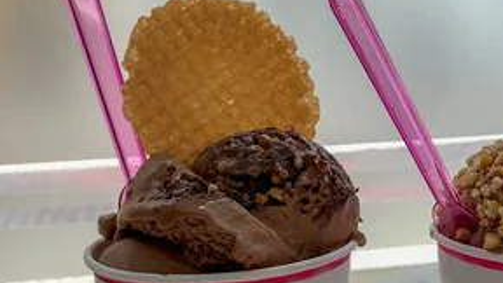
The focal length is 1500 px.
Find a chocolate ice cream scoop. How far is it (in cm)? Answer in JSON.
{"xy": [194, 220], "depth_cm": 48.3}
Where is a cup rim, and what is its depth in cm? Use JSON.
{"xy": [215, 278], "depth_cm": 48.0}
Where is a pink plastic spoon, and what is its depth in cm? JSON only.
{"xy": [400, 107], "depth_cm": 53.7}
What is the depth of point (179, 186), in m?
0.491
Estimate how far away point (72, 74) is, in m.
0.665
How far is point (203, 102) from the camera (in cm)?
52.5
